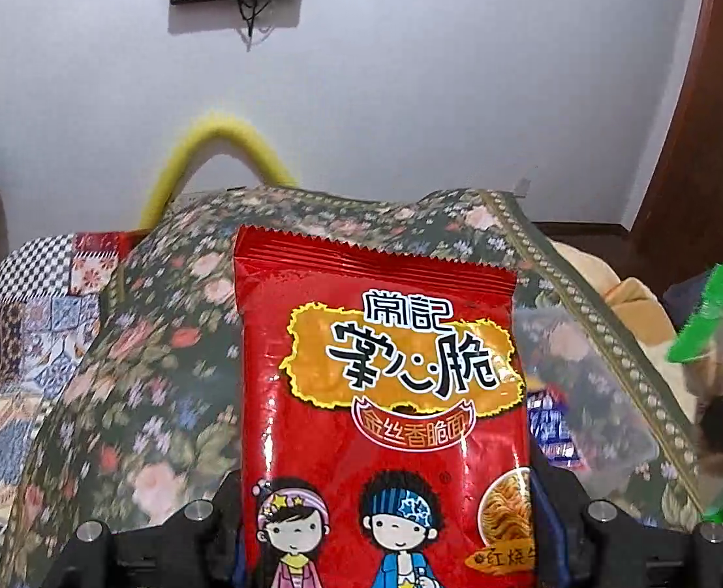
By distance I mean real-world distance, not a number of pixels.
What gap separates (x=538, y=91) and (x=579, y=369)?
148.2cm

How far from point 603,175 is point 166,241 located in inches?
80.51

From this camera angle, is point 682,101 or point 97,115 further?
point 682,101

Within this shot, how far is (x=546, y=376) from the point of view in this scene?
0.352m

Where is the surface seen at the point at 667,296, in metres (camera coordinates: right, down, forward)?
(1.365, -0.020, 1.425)

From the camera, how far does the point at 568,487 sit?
0.251 ft

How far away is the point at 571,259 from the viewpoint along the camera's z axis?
523mm

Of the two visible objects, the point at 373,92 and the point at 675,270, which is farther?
the point at 675,270

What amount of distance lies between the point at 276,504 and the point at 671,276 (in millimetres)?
2312

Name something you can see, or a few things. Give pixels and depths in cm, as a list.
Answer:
- red noodle snack packet [383, 430]: 8.5 cm
- bed [154, 364]: 31.6 cm

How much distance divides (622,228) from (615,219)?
74 mm

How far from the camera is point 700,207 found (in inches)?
56.52

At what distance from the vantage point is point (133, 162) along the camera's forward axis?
3.790 ft

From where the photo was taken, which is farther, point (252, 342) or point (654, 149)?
point (654, 149)

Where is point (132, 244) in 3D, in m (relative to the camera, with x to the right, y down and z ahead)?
(-0.460, -0.107, 0.708)

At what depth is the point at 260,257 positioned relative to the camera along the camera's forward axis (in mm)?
109

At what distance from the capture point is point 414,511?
7.6cm

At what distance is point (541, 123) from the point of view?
1.502 m
